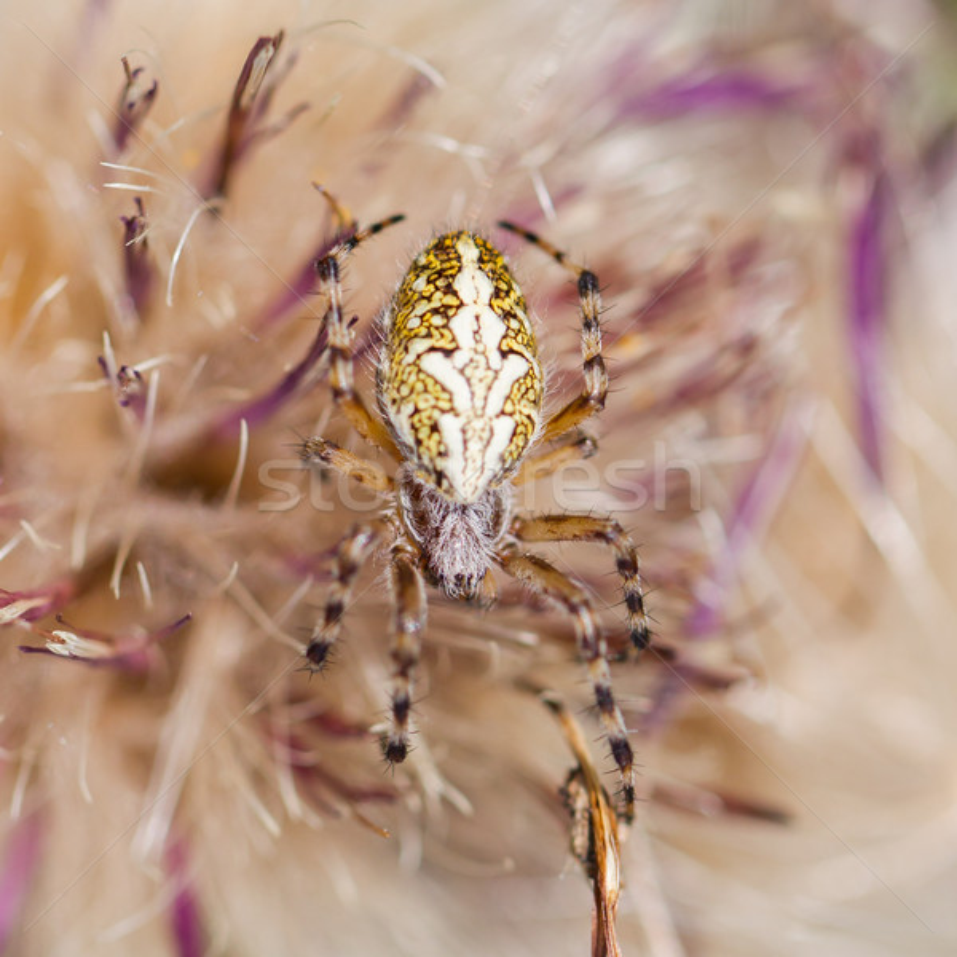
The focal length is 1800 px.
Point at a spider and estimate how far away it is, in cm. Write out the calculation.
Position in the image: (464, 458)
Edge pixels: (397, 219), (627, 817)
Size in pixels = √((627 - 397)² + (817 - 219)²) = 641 px
True size ≈ 1.9 cm
Depth = focal length × true size / size in pixels = 1800 × 1.9 / 641 = 5.3 cm
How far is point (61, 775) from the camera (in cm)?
5.6
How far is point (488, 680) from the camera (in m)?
0.06
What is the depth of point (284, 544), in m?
0.06
